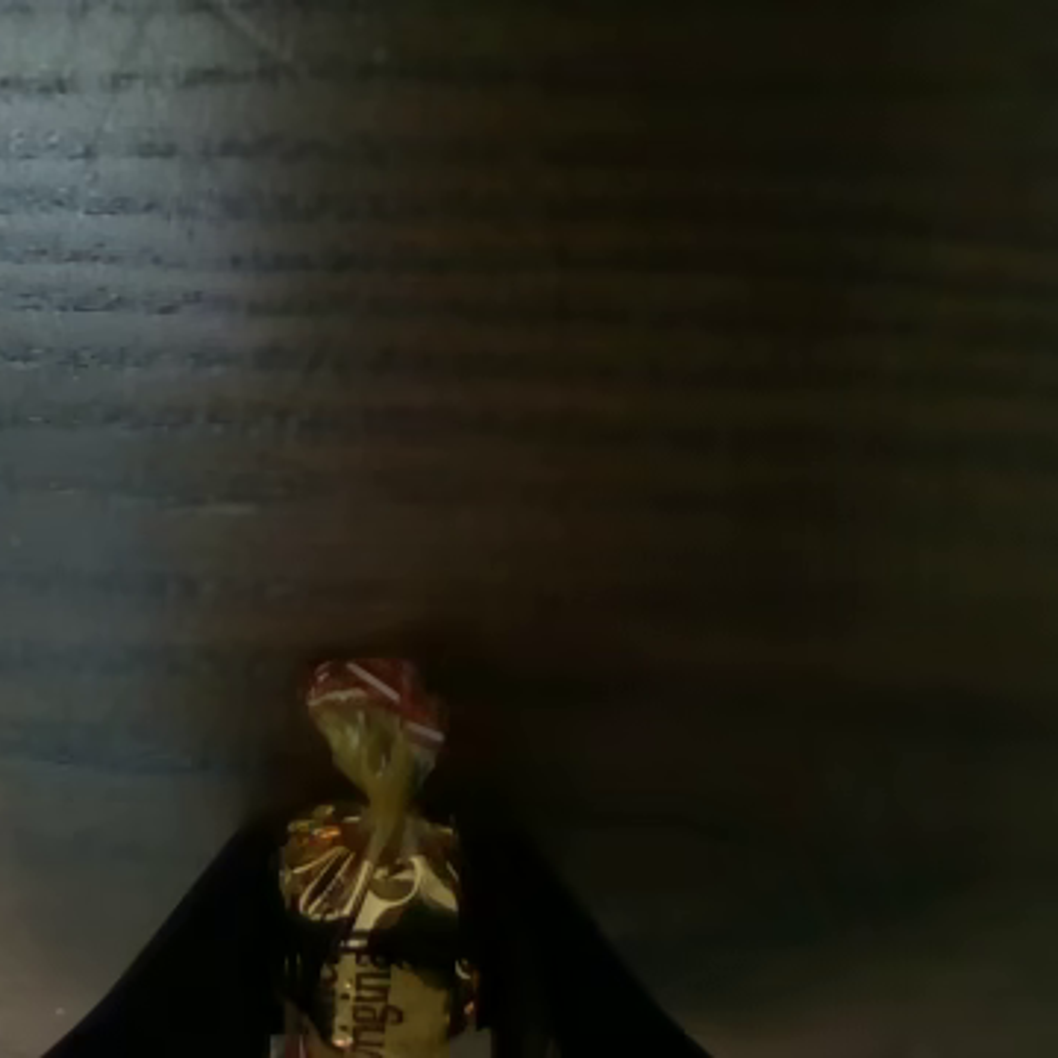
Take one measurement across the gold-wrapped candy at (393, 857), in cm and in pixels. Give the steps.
Physical span ≈ 1.6 cm
Opposite edges: (279, 864), (458, 854)
Span in the image = sqrt((458 - 279)^2 + (864 - 854)^2) = 179 px
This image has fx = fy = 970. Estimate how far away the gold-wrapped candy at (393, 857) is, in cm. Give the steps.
Depth = focal length * physical span / span in the image = 970 * 1.6 / 179 = 8.7 cm
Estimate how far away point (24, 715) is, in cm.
8.9
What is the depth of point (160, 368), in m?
0.076
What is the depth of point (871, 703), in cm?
8.8
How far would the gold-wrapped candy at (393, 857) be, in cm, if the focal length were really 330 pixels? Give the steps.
Depth = focal length * physical span / span in the image = 330 * 1.6 / 179 = 2.9 cm
